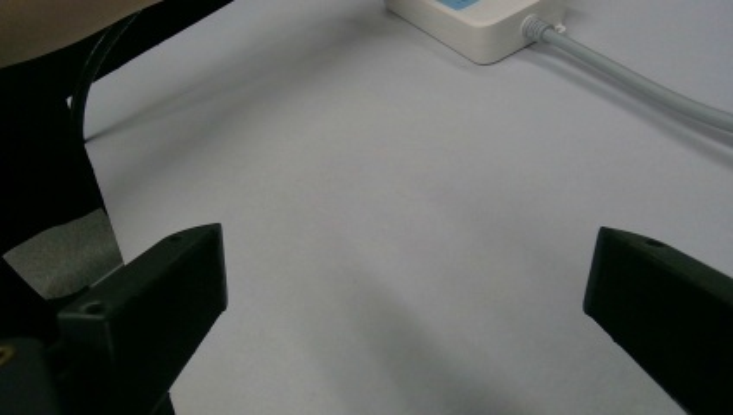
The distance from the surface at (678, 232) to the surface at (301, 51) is 320 millimetres.
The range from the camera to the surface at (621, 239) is 78 millimetres.
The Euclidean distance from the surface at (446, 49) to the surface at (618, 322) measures 247 millimetres.
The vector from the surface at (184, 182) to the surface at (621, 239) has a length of 277 millimetres.
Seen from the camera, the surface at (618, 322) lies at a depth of 80 millimetres.
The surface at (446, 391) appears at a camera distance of 140 millimetres.
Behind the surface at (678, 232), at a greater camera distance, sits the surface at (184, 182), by 130 millimetres.
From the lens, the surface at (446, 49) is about 281 millimetres away.
